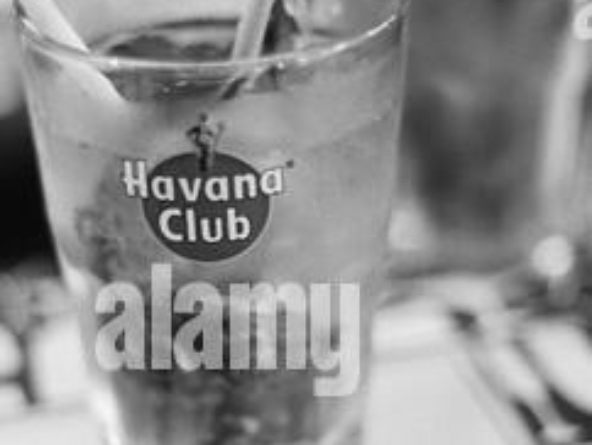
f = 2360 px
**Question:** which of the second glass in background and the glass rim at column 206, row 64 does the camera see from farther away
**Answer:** the second glass in background

